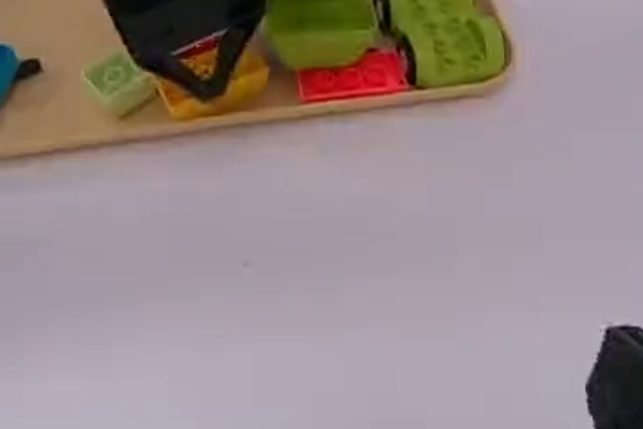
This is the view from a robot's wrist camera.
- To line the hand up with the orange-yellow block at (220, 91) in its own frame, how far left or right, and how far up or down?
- left by 2.1cm, down by 7.9cm
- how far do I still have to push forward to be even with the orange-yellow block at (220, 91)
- 26.8cm
